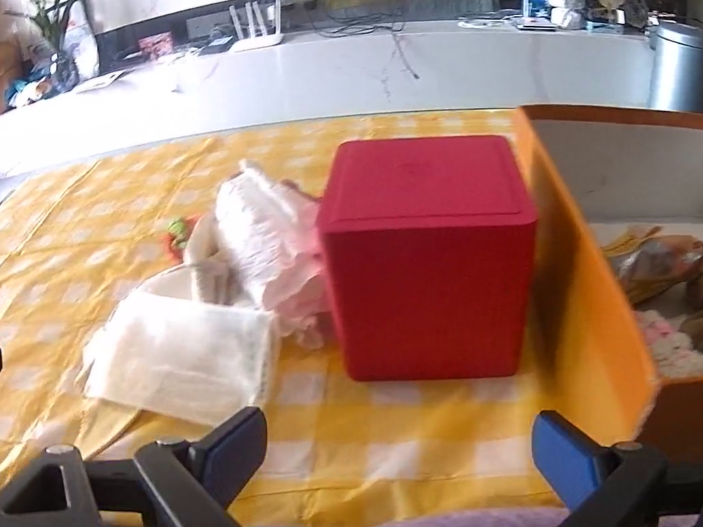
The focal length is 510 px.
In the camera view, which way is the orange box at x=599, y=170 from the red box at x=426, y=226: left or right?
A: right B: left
A: right
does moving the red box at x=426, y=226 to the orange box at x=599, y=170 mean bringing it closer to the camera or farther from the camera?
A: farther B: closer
A: farther
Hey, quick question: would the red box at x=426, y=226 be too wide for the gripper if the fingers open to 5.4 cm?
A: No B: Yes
B: Yes
